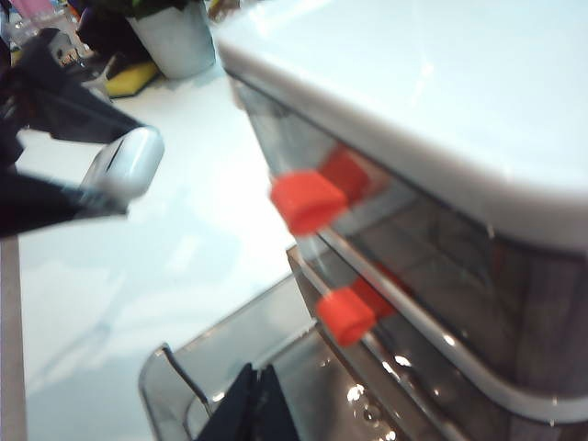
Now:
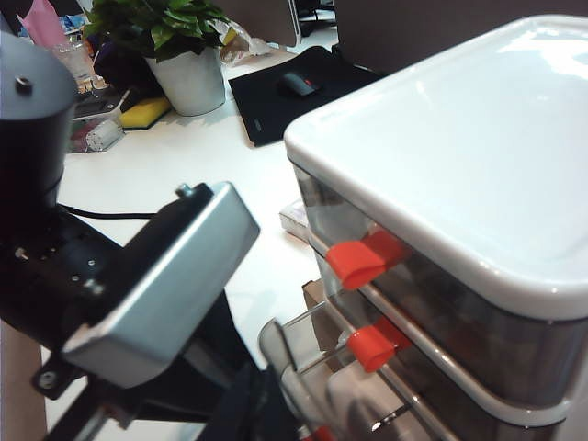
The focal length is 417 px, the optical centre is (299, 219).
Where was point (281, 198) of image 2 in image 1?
hidden
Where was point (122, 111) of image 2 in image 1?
[108, 78]
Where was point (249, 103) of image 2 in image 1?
hidden
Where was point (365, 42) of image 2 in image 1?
out of view
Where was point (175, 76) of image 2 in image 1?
[159, 36]
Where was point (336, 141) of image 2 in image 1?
[280, 34]
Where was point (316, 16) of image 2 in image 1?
out of view
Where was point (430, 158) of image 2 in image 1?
[406, 36]
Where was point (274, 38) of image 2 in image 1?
out of view
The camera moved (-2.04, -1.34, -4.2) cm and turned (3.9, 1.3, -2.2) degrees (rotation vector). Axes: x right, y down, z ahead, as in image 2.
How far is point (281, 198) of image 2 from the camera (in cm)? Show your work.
In image 1: hidden, so can't triangulate
Depth by eye ≈ 59.7 cm
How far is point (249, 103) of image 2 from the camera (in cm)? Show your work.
In image 1: hidden, so can't triangulate
Depth by eye ≈ 87.4 cm
